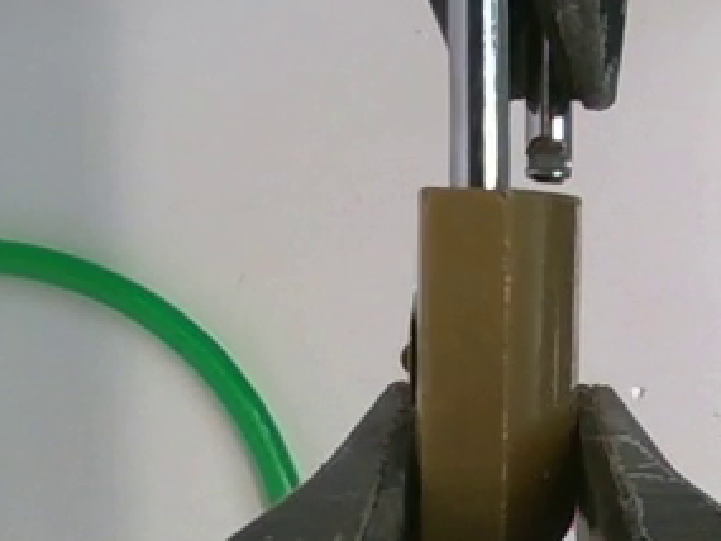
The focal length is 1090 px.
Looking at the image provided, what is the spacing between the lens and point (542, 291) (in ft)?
0.363

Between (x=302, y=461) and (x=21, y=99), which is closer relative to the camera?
(x=302, y=461)

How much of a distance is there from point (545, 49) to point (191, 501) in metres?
0.298

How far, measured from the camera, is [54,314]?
0.409m

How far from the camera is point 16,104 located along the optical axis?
421 millimetres

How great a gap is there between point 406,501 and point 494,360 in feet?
0.067

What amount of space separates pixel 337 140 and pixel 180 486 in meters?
0.135

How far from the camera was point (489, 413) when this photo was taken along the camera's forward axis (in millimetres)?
109

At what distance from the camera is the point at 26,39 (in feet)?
1.389

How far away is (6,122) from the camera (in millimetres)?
420

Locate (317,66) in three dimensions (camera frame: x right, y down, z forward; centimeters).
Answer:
(-1.4, -7.5, 40.6)

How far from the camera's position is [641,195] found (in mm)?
382

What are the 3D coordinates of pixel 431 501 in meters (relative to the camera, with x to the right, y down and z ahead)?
(0.008, 0.024, 0.113)

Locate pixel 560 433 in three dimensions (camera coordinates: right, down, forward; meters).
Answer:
(0.022, 0.017, 0.114)

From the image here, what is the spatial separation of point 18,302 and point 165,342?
5.6 centimetres

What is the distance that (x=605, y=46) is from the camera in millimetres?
130

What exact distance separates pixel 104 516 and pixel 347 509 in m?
0.317

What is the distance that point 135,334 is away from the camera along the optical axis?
403 millimetres

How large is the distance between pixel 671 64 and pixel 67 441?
256 mm
